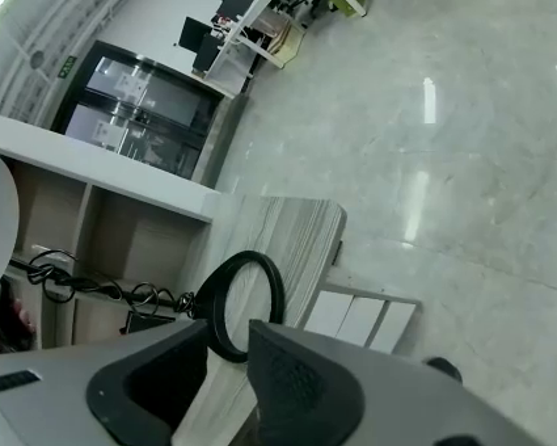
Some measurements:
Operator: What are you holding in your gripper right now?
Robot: Nothing.
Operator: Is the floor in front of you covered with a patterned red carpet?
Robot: No, the floor is smooth, shiny and grey.
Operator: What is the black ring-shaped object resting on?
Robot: It is resting on the wood-grain tabletop.
Operator: For this image, determine the depth of pixel (313, 299). Answer in centimetres.
Robot: 18.3 cm
Operator: Camera-to-pixel (171, 53) range, in centimetres?
Robot: 222.2 cm
